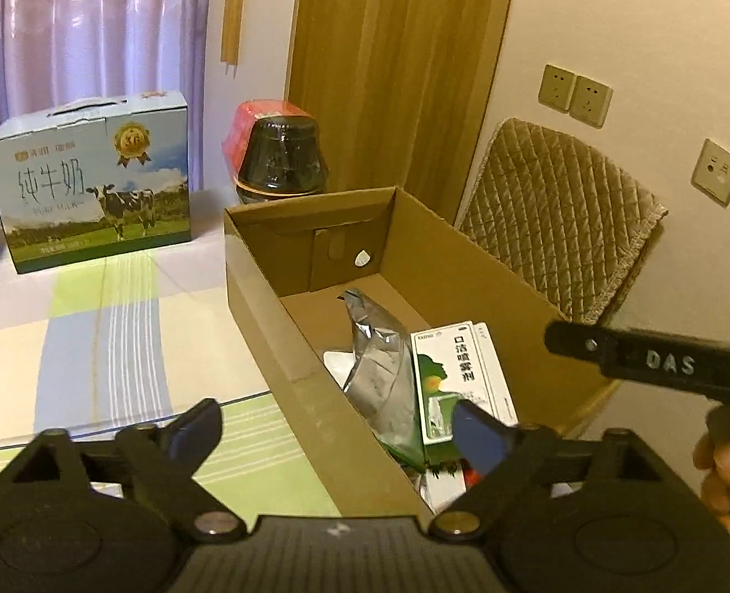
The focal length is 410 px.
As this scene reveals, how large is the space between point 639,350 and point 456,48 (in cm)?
81.9

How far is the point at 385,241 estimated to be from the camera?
0.53m

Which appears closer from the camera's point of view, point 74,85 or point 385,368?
point 385,368

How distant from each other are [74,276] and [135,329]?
15.0 cm

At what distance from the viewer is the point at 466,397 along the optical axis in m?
0.29

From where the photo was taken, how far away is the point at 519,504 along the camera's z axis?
0.219 feet

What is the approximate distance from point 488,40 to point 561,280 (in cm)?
55.3

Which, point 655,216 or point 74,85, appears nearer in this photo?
point 655,216

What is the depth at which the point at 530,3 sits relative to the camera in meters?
0.69

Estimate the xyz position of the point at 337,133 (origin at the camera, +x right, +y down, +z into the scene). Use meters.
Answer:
(-0.050, -0.313, 0.753)

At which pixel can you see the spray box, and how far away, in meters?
(458, 379), 0.307 meters

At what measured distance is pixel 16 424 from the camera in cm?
27.6

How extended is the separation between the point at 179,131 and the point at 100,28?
998 millimetres

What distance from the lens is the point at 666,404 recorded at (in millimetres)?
654

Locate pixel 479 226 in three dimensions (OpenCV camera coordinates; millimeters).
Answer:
(261, -160, 914)

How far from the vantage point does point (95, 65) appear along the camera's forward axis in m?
0.97

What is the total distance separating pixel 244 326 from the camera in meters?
0.41

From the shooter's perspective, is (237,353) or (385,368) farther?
(237,353)
